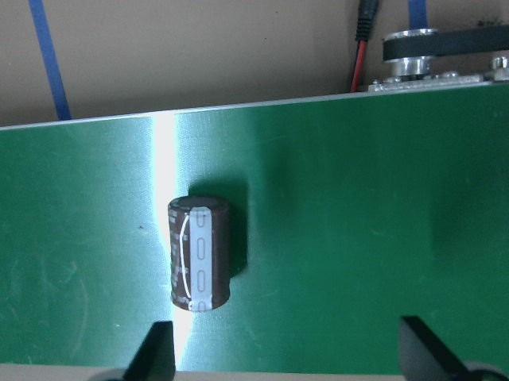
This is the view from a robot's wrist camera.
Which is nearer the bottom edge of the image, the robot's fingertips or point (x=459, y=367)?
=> Point (x=459, y=367).
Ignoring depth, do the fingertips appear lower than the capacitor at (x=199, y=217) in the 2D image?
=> Yes.
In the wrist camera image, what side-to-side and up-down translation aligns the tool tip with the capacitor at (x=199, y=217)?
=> 38 millimeters to the left; 45 millimeters up.
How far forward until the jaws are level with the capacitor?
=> 13 millimeters.
